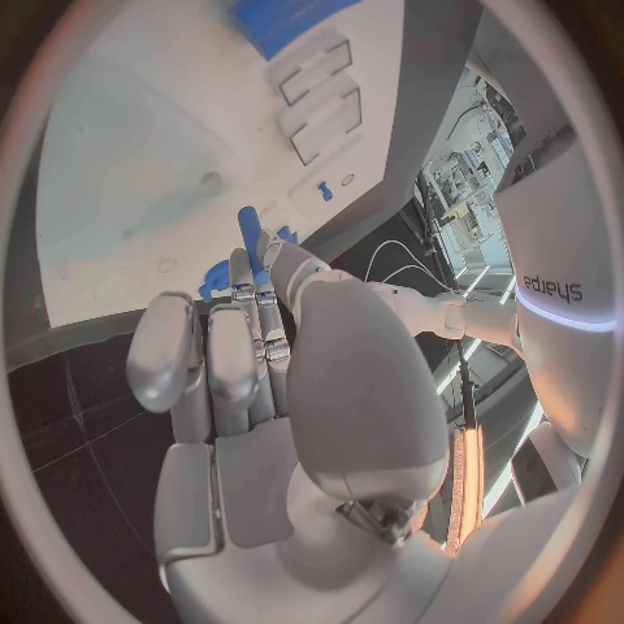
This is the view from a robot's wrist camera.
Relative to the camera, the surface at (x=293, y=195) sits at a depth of 210 mm.
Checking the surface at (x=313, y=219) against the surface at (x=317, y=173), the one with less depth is the surface at (x=317, y=173).
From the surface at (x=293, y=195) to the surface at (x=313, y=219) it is 94 mm.
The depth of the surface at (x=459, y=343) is 528 mm.
